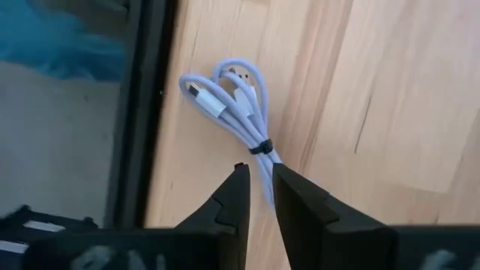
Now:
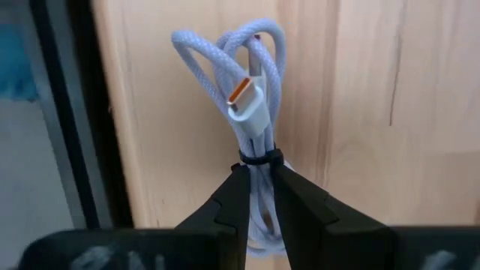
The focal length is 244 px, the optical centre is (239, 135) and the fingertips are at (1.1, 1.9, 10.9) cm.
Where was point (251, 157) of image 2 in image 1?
[251, 148]
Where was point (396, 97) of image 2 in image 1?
[362, 135]
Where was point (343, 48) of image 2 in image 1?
[332, 94]
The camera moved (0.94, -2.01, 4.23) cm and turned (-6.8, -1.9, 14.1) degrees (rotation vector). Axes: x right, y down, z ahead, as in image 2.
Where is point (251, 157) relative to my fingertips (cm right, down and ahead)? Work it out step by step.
Match in image 1: (251, 148)
Lens distortion: small
Corrected for the turn = (251, 148) rotated by (6.8, 1.9, -14.1) degrees = (258, 115)
Parallax in y = 115 - 157 = -42 px
Pixels from centre = 115 - 135 = -20 px
Depth = (focal length × move down - pixels from centre × move ahead) / parallax = (244 × (-2.01) - (-20) × 4.23) / (-42) = (-490.44 - (-84.6)) / (-42) = -405.84 / (-42) = 9.7 cm
Right of the camera = (x - centre x) × depth / focal length = (251 - 239) × 9.7 / 244 = 0.5 cm
Down from the camera = (y - centre y) × depth / focal length = (157 - 135) × 9.7 / 244 = 0.9 cm
Offset = (right, down, depth) - fingertips = (0.5, 0.9, 9.7) - (1.1, 1.9, 10.9) = (-0.6, -1.0, -1.2) cm
If I closed now, would that point be between the fingertips? maybe
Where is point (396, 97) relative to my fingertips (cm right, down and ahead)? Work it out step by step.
Match in image 1: (362, 135)
Lens distortion: small
Corrected for the turn = (362, 135) rotated by (6.8, 1.9, -14.1) degrees = (367, 74)
Parallax in x = 367 - 396 = -29 px
Pixels from centre = 367 - 239 = 128 px
Depth = (focal length × move right - pixels from centre × move ahead) / parallax = (244 × 0.94 - 128 × 4.23) / (-29) = (229.36 - 541.44) / (-29) = -312.08 / (-29) = 10.8 cm
Right of the camera = (x - centre x) × depth / focal length = (396 - 239) × 10.8 / 244 = 6.9 cm
Down from the camera = (y - centre y) × depth / focal length = (97 - 135) × 10.8 / 244 = -1.7 cm
Offset = (right, down, depth) - fingertips = (6.9, -1.7, 10.8) - (1.1, 1.9, 10.9) = (5.8, -3.6, -0.1) cm
If I closed now, would that point be between the fingertips? no
